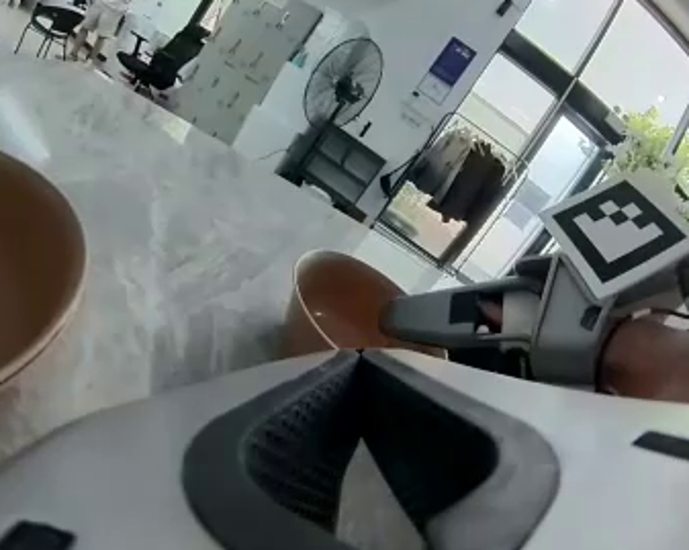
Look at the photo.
Prompt: Could you estimate how far the point at (154,135) is from the camera, in centimeters?
Response: 30 cm

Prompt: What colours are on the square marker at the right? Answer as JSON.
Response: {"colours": ["black", "white"]}

Prompt: Give the depth of the point at (393,68) relative to the camera. Answer in centimeters.
Response: 264 cm

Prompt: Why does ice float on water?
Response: Ice floats because it is less dense than liquid water.

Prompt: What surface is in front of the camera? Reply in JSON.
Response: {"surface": "grey marble-patterned tabletop"}

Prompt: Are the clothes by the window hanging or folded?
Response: Hanging on a rack

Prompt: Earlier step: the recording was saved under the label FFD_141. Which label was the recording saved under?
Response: The recording was saved under the label FFD_141.

